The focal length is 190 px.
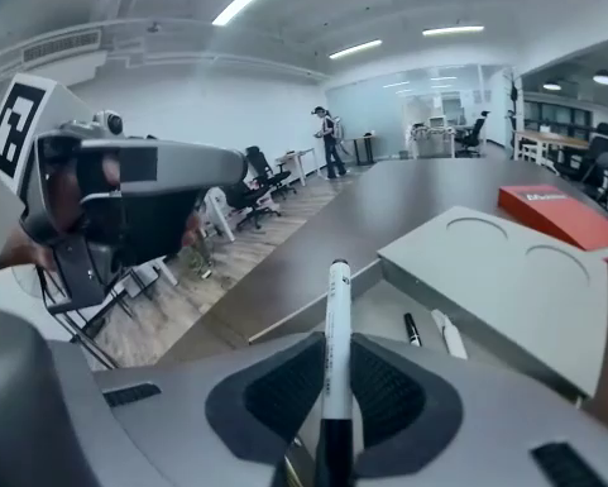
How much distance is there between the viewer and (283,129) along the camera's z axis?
13.445 feet

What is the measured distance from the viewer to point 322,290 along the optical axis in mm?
249

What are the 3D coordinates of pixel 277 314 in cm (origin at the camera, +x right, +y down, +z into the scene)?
(-3.5, 8.9, 23.6)

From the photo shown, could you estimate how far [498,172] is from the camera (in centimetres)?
41.6

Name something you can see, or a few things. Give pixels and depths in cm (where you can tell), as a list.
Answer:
- black cap (335, 457)
- white pen (446, 335): 12.6 cm
- black pen (411, 328): 14.8 cm

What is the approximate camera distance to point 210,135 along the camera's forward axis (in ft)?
9.902

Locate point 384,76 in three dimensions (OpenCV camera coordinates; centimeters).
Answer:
(176.5, -407.1, 344.9)

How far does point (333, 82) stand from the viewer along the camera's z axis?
4264 mm

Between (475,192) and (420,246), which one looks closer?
(420,246)

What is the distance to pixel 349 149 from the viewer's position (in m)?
4.950

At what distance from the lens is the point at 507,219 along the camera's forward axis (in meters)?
0.234

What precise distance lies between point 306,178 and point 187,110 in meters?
2.955

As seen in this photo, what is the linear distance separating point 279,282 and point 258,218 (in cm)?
300.2

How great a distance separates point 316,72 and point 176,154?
18.398 ft

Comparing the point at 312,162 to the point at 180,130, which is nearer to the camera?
the point at 180,130

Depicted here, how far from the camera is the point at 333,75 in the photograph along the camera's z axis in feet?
13.527

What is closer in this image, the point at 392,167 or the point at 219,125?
the point at 392,167

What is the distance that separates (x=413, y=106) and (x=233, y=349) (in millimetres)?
5399
